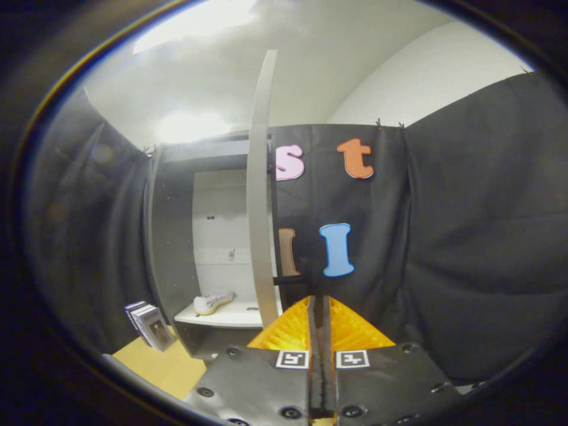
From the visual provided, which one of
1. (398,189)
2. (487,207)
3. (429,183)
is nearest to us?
(487,207)

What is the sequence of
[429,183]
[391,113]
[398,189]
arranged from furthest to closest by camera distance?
[391,113]
[398,189]
[429,183]

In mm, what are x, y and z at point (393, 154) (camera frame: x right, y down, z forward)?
(604, -399, 933)

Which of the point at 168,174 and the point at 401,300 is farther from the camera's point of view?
the point at 401,300

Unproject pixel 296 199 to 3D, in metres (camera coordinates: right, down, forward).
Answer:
(0.062, -0.081, 1.018)

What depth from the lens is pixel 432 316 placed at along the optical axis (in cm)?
59.2

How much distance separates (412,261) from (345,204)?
1.685ft

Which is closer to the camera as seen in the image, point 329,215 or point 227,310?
point 227,310

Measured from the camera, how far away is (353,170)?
0.97 metres

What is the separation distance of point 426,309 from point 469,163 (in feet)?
2.71

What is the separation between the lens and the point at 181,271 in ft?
2.03

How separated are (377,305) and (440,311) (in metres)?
0.39

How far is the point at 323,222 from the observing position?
974 millimetres

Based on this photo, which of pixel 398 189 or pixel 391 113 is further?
pixel 391 113

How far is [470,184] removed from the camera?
0.50m

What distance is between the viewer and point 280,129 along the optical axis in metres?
1.05

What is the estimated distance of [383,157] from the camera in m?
0.94

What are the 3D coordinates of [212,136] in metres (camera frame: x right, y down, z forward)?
(-0.241, -0.279, 0.553)

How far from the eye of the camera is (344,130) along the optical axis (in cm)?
102.0

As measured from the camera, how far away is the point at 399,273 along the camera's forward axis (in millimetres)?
882

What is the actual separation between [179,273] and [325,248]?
27.65 inches

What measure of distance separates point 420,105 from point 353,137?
517mm

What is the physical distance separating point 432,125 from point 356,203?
669 millimetres
